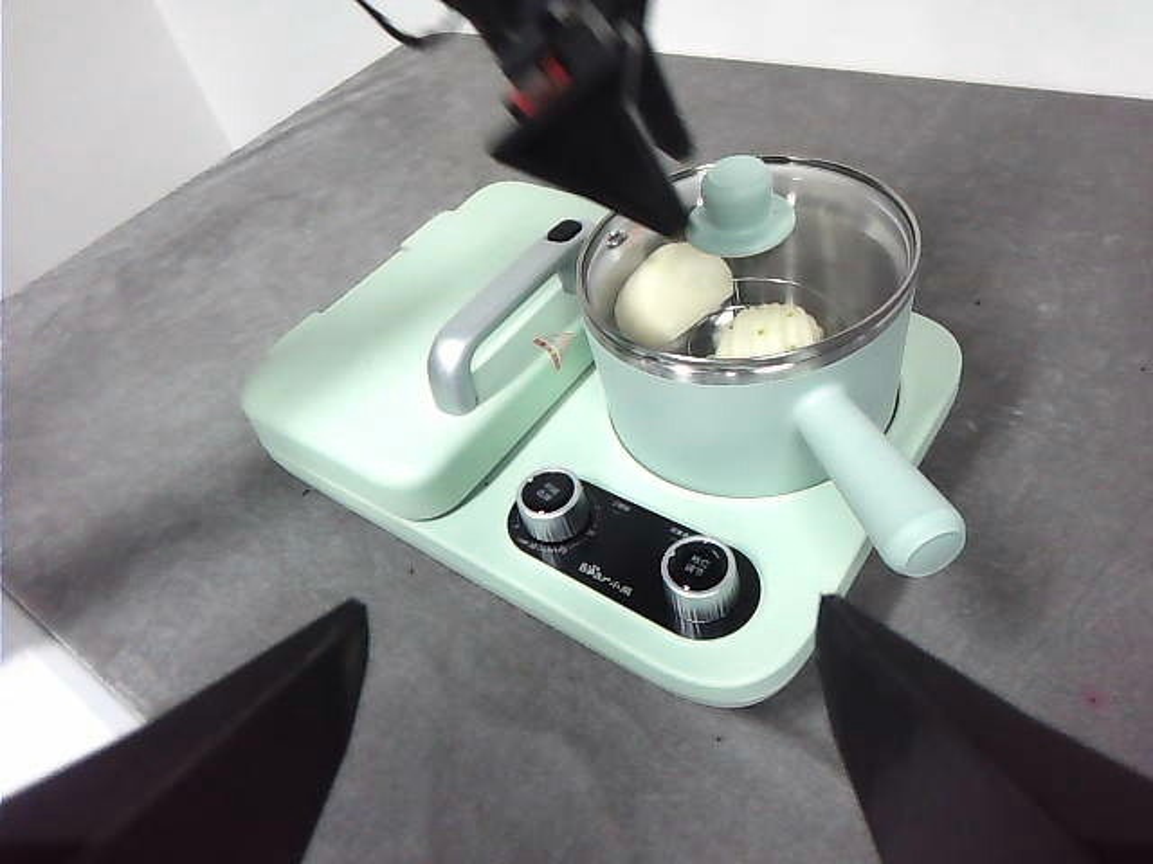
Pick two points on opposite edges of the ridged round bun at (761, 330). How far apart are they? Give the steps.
Physical size: about 5.1 cm
Edge pixels: (713, 338), (815, 323)
Size in pixels = sqrt((815 - 713)^2 + (338 - 323)^2) = 103 px
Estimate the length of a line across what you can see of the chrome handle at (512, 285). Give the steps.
Physical size: about 12.4 cm
Edge pixels: (434, 400), (556, 223)
Size in pixels = sqrt((556 - 434)^2 + (400 - 223)^2) = 215 px
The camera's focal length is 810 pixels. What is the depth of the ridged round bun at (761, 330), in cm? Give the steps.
Depth = focal length * physical size / size in pixels = 810 * 5.1 / 103 = 40.1 cm
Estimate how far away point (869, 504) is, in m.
0.309
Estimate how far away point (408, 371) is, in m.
0.457
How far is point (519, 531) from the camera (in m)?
0.403
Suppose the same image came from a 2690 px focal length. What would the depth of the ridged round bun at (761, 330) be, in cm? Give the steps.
Depth = focal length * physical size / size in pixels = 2690 * 5.1 / 103 = 133.2 cm
